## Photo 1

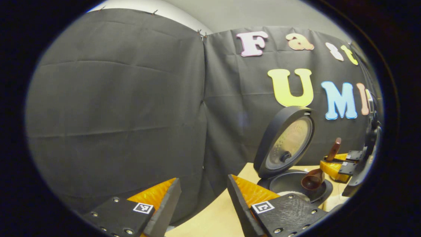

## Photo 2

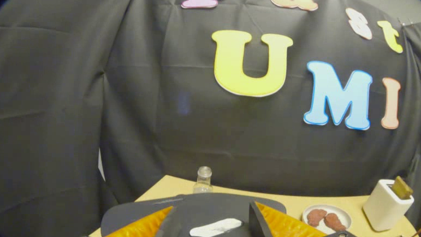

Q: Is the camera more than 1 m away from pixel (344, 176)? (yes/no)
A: no
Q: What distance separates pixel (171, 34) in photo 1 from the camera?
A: 0.792 m
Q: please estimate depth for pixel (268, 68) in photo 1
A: 0.785 m
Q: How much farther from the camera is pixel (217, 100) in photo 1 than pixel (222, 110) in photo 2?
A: 0.243 m
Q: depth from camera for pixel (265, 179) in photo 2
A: 0.698 m
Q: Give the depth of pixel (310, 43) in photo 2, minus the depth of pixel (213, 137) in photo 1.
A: -0.310 m
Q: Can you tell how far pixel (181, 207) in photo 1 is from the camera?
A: 0.703 m
